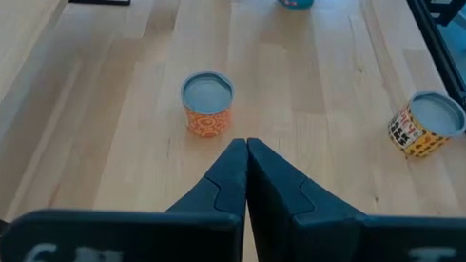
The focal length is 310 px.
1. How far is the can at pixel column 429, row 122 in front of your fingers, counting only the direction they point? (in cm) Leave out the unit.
23.5
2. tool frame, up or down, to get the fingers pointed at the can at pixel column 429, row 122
down
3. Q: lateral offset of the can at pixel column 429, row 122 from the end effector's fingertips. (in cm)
right: 24.3
